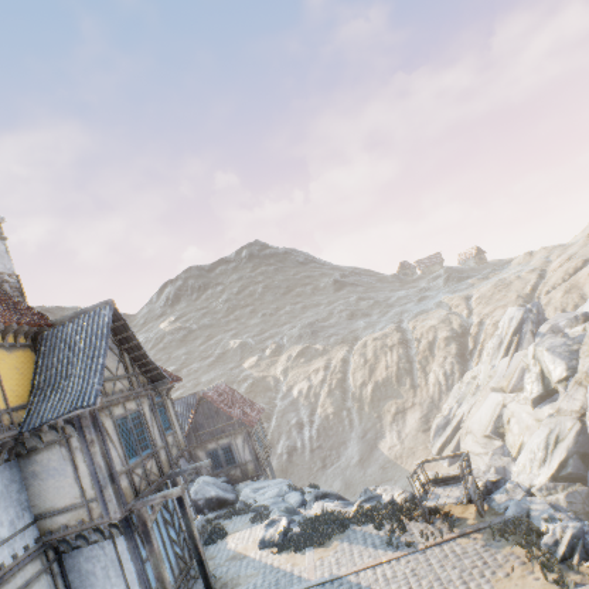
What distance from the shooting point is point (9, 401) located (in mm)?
11673

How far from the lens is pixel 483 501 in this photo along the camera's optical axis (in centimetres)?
1390

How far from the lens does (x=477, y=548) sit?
11847 millimetres

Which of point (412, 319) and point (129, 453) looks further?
point (412, 319)

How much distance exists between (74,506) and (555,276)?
205 ft

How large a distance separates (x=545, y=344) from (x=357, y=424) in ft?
79.0

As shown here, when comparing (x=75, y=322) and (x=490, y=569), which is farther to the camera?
(x=75, y=322)

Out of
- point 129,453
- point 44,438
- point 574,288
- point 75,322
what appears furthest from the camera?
point 574,288

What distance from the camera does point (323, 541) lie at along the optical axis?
15153 mm

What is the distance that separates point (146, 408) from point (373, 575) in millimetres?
8749

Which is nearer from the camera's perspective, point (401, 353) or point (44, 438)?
point (44, 438)

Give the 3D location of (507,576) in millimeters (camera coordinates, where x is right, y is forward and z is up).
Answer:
(4976, 10304, -6637)

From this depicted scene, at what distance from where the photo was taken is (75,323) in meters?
14.1

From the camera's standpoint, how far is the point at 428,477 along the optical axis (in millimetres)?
15115

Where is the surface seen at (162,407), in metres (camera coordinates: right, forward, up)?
(-5.67, 19.05, -4.89)

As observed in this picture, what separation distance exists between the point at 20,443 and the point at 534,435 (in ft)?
107

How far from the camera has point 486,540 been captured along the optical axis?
12116 millimetres

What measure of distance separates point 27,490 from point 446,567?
1134 cm

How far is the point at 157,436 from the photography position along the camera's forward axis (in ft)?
49.9

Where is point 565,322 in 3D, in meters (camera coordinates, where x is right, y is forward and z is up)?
(22.59, 38.07, -2.47)

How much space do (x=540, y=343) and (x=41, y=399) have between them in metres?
36.9

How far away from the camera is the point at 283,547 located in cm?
1558

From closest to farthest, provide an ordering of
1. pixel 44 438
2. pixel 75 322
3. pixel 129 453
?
pixel 44 438 → pixel 129 453 → pixel 75 322
